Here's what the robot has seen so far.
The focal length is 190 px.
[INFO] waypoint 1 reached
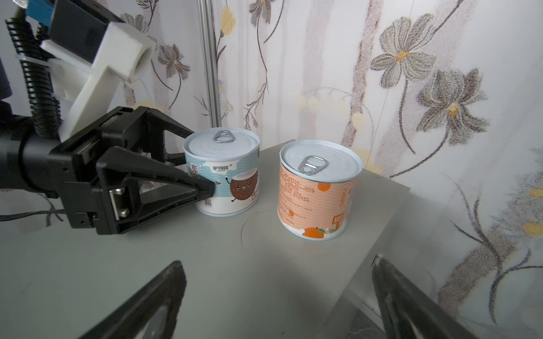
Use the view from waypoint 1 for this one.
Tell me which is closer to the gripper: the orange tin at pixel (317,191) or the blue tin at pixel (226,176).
orange tin
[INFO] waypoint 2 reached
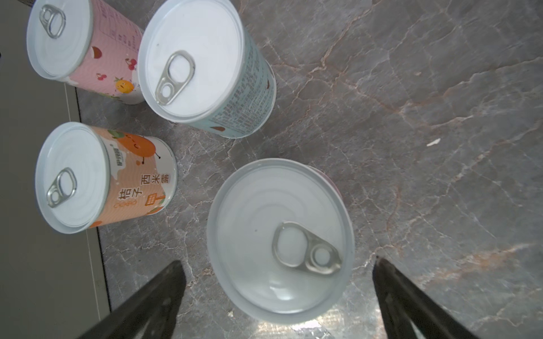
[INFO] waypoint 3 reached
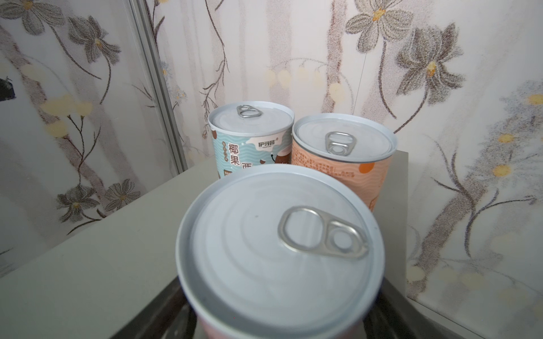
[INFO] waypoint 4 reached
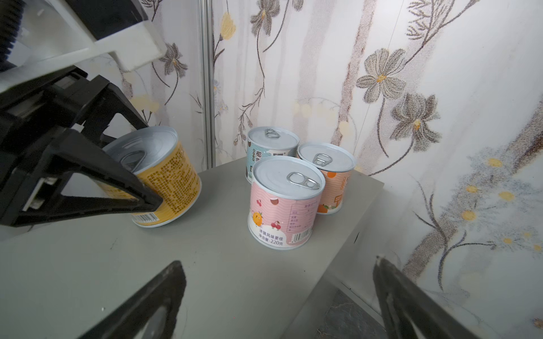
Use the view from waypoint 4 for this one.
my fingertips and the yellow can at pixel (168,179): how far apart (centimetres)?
13.0
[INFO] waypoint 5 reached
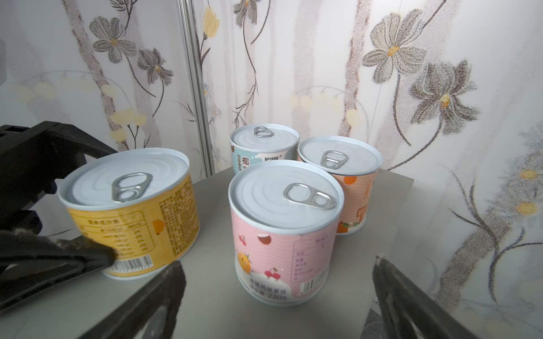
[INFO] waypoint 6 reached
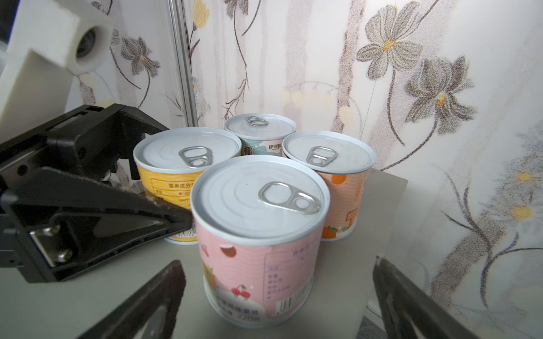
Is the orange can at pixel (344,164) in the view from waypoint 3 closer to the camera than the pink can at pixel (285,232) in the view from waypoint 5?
Nope.
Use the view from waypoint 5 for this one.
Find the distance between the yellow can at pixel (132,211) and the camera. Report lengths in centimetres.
11.5
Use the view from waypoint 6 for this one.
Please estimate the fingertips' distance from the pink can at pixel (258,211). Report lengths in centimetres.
3.0
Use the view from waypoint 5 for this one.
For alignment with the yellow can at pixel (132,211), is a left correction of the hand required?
Yep.
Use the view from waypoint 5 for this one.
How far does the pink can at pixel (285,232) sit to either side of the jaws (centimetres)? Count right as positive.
0.4
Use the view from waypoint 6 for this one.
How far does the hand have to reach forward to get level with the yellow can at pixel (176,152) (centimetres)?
6.9
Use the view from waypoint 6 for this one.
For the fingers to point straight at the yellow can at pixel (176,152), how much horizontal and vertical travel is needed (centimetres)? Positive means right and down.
-7.4, -3.0
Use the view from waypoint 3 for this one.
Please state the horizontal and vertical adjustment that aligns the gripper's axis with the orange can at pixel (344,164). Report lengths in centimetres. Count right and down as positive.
4.1, -3.4
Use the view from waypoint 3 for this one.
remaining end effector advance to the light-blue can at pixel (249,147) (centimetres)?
7.3
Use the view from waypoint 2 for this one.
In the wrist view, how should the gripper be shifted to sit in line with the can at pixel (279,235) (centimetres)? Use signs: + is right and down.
0.2, -1.4
